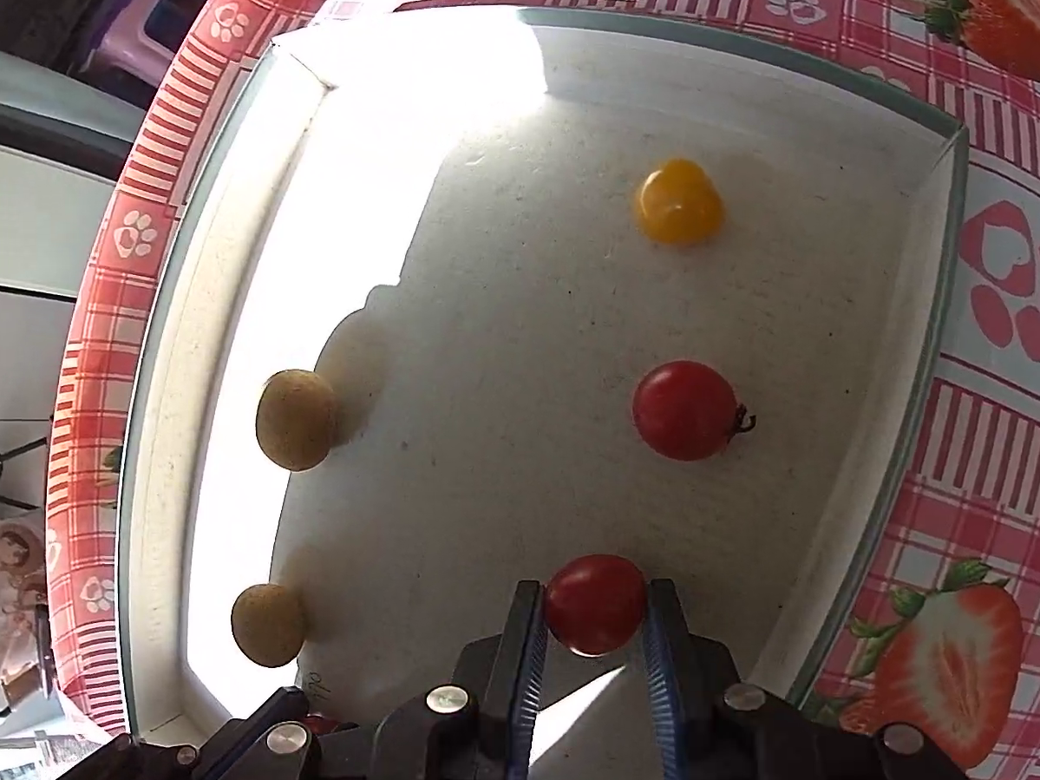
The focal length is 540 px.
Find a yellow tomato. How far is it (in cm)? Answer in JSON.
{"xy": [677, 201], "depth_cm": 10.7}
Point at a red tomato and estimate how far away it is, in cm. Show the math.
Pixel: (683, 410)
Edge pixels: (655, 367), (716, 453)
Span in the image = sqrt((716 - 655)**2 + (453 - 367)**2) = 105 px
Actual span ~ 2.2 cm
Distance = focal length * actual span / span in the image = 540 * 2.2 / 105 = 11.3 cm
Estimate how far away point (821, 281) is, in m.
0.115
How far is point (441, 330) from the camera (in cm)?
13.6
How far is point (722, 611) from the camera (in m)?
0.123
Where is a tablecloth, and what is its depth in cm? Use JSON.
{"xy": [1028, 288], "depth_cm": 10.3}
